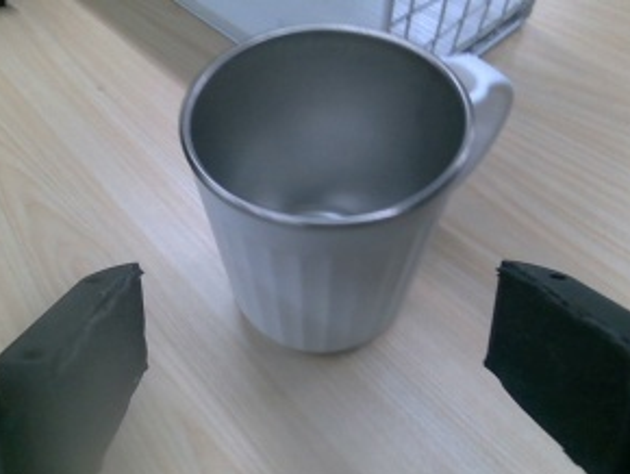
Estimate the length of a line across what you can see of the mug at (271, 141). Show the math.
Actual size ≈ 8.4 cm
Endpoints: (186, 94), (429, 229)
Size in the image = sqrt((429 - 186)^2 + (229 - 94)^2) = 278 px
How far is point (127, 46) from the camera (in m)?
0.336
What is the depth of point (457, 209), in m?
0.242
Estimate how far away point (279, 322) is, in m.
0.182
